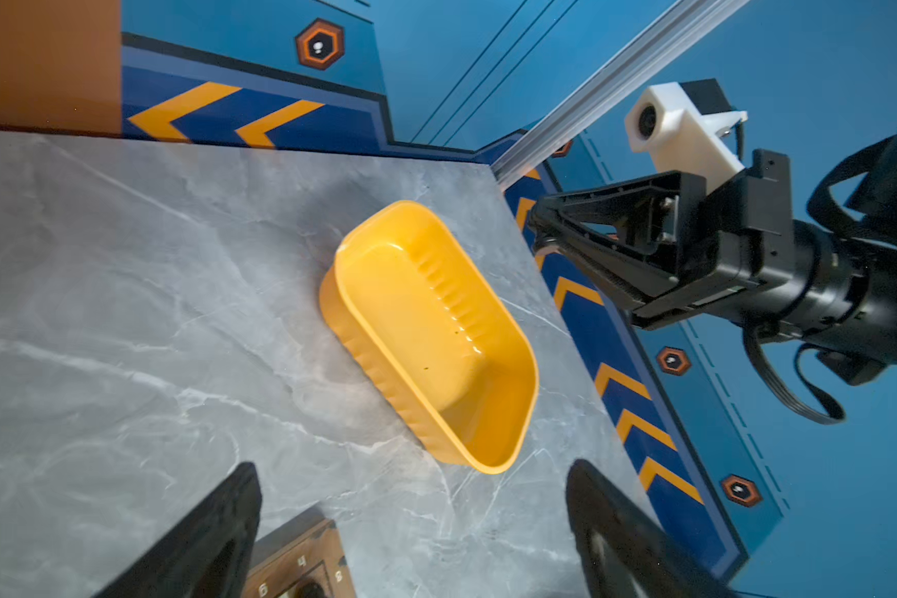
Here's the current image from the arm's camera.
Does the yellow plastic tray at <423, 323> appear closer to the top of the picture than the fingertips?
Yes.
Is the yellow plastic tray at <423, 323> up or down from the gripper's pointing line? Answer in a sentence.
It's down in the gripper's frame.
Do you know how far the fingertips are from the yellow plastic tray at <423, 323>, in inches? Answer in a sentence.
That's about 11.9 in.
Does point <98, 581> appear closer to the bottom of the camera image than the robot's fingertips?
Yes.
